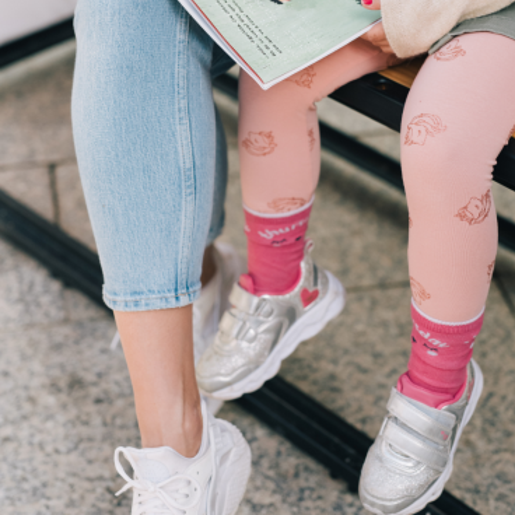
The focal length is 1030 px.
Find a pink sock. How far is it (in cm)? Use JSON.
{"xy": [438, 358], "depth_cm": 88.6}
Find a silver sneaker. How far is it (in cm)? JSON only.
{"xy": [267, 332], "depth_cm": 101.2}
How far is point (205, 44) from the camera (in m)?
0.901
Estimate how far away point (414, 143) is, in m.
0.832
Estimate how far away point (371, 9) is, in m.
0.881
